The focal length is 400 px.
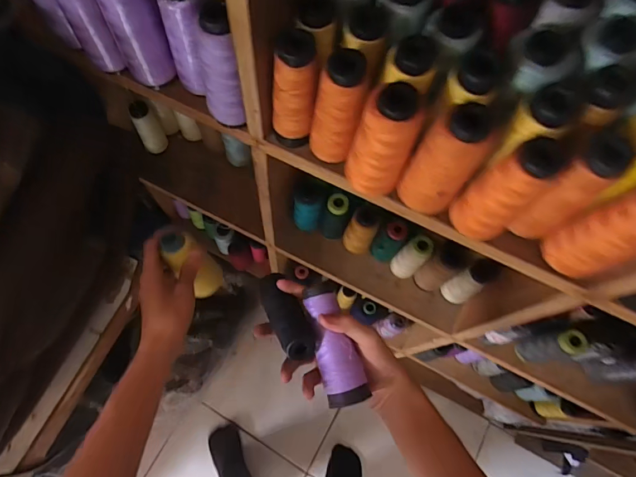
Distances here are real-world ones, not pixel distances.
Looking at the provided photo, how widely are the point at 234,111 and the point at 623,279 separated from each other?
1.159 feet

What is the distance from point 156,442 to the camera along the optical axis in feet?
3.644

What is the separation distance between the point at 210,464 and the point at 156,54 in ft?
3.774

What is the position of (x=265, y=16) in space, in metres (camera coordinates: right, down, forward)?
(-0.038, -0.158, 0.286)

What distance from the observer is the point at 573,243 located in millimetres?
342

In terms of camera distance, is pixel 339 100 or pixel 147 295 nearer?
pixel 339 100

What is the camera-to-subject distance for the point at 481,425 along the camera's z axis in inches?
50.28

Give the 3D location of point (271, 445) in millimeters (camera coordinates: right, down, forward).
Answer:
(-147, 634, 1228)

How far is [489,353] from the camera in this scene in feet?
2.273

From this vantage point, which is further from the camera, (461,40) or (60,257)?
(60,257)

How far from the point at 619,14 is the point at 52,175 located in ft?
1.808

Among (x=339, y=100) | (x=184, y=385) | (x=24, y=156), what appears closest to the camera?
(x=339, y=100)

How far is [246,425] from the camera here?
1.232 metres

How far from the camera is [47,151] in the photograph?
0.423 meters

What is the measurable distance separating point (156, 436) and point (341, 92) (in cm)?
115.5

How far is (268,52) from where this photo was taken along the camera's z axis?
1.009 ft

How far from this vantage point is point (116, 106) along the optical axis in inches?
25.67

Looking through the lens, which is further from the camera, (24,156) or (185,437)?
(185,437)

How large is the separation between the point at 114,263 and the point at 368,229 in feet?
1.249

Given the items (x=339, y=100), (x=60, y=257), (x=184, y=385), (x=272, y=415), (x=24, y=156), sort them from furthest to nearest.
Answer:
(x=272, y=415) > (x=184, y=385) > (x=60, y=257) > (x=24, y=156) > (x=339, y=100)

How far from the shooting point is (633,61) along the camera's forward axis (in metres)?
0.329

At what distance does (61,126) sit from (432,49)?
1.352ft

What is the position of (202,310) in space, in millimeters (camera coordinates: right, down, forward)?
(-317, 196, 1072)
